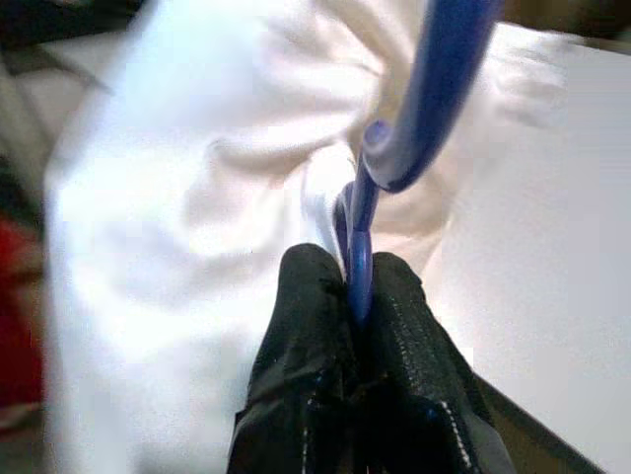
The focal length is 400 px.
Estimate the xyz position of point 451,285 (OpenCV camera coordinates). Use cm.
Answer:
(8.8, 3.5, 26.6)

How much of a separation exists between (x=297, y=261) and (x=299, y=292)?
0.014 metres

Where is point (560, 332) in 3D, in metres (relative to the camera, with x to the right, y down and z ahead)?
(0.147, 0.060, 0.242)

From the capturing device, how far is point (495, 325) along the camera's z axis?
0.804 ft

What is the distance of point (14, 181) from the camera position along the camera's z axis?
33.72 inches

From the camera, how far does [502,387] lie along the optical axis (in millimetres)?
216

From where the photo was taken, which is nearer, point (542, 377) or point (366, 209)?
point (366, 209)

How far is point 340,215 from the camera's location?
0.083 m

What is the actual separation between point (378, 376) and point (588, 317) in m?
0.249

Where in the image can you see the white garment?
(187, 197)

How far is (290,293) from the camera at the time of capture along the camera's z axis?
7.0cm

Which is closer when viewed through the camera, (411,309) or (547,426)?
(411,309)

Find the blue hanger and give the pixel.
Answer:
[415, 108]

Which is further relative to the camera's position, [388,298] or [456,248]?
[456,248]

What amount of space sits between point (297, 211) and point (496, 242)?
22.2 cm

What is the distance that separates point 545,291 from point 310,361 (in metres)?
0.260

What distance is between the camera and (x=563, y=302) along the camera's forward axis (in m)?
0.260

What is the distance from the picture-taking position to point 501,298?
26.1cm

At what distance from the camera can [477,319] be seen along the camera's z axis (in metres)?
0.248
